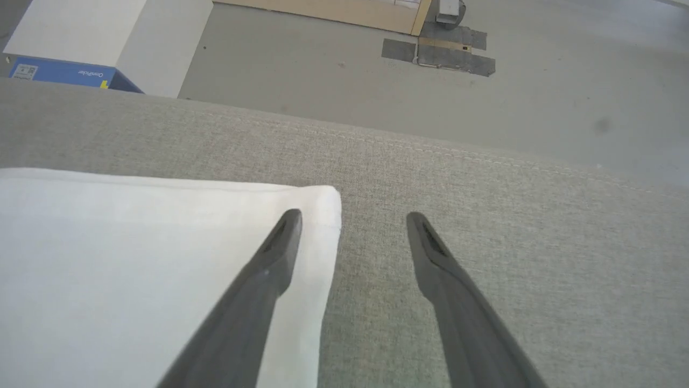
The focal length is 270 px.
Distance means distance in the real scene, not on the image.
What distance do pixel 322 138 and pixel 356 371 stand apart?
0.12m

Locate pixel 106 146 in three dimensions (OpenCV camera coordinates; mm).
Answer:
(-133, -26, 143)

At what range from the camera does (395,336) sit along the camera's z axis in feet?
0.37

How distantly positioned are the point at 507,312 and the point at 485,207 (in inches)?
2.05

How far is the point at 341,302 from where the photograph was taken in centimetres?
11.6

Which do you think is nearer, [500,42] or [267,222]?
[267,222]

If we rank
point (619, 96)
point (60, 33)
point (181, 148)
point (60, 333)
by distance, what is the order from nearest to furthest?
1. point (60, 333)
2. point (181, 148)
3. point (60, 33)
4. point (619, 96)

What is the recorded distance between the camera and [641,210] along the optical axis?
0.504ft

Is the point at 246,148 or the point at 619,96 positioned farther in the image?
the point at 619,96

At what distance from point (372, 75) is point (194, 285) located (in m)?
0.56

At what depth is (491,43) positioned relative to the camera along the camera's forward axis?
0.60 meters

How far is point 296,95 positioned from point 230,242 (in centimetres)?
49.1

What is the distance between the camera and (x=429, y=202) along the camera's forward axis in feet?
0.46

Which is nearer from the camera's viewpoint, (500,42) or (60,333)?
(60,333)

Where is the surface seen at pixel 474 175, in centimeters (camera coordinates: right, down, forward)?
(7.4, -1.0, 15.2)

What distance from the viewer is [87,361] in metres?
0.10

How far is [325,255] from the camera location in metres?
0.12

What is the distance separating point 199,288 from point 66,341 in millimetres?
60

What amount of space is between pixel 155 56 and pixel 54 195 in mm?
476

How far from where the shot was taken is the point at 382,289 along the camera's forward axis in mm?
120

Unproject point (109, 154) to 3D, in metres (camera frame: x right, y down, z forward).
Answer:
(-0.129, -0.021, 0.141)

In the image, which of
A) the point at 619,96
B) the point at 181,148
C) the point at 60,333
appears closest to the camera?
the point at 60,333

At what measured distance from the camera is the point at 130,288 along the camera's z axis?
0.370 ft
